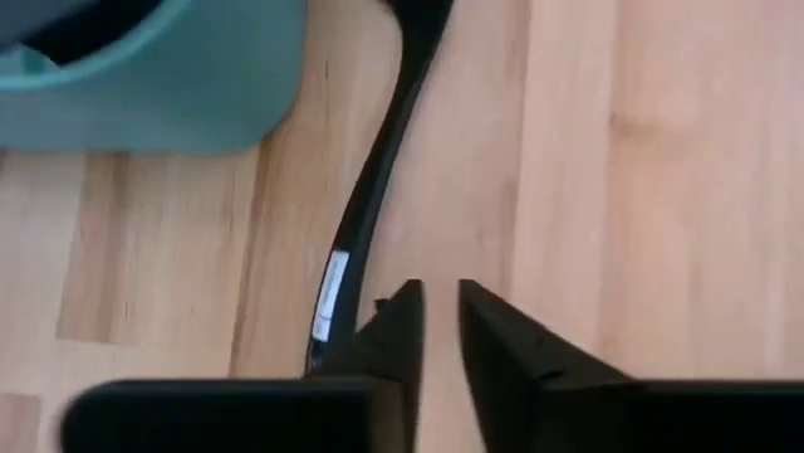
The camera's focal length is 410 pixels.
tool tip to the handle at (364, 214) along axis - 9.1cm
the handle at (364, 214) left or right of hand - Left
